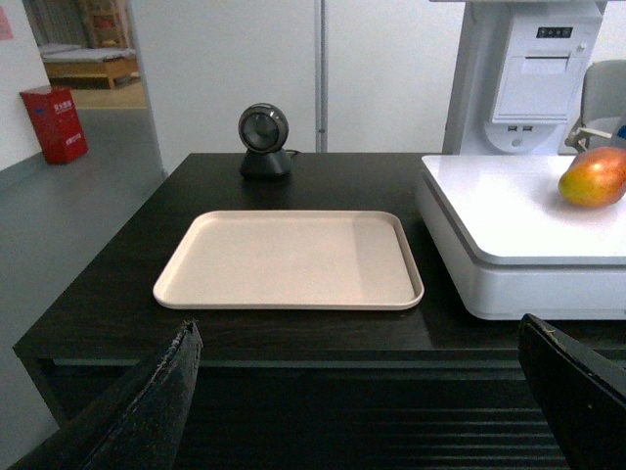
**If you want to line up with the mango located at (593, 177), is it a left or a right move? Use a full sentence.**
In the photo, the mango located at (593, 177) is found to the right of the gripper.

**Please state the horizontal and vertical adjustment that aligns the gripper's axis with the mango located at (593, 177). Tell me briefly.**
Shift 27.5 cm right and 7.8 cm down.

